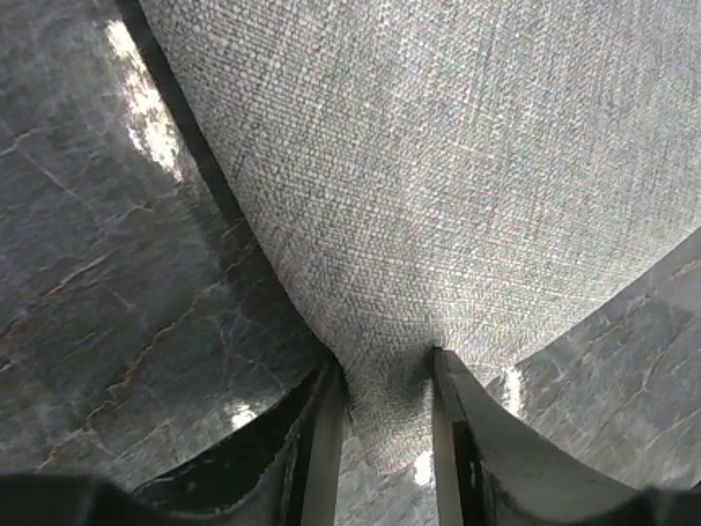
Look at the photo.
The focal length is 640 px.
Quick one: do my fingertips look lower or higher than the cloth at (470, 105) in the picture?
Lower.
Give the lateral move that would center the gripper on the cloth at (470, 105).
0.7 inches to the right.
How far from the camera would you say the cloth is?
5.4 inches.
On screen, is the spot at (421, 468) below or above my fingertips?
Below.
